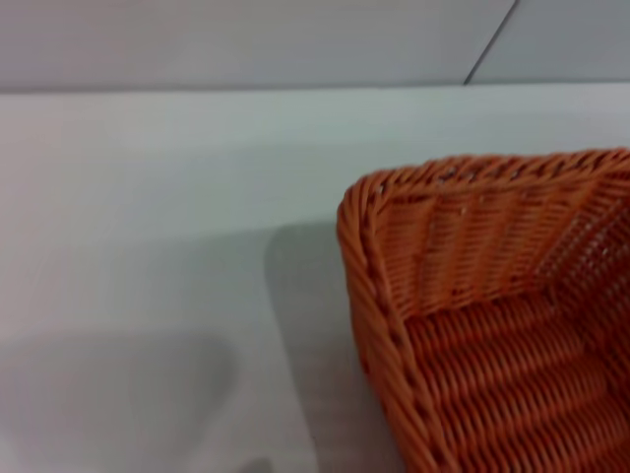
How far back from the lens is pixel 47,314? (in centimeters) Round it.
Maybe 32 cm.
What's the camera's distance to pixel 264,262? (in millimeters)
Depth: 358 mm.
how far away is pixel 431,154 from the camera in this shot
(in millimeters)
Maybe 442 mm.
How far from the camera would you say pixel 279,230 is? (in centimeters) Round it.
Roughly 37 cm from the viewpoint.
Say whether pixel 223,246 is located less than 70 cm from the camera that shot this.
Yes
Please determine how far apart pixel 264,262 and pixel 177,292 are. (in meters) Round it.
It comes to 0.05 m.
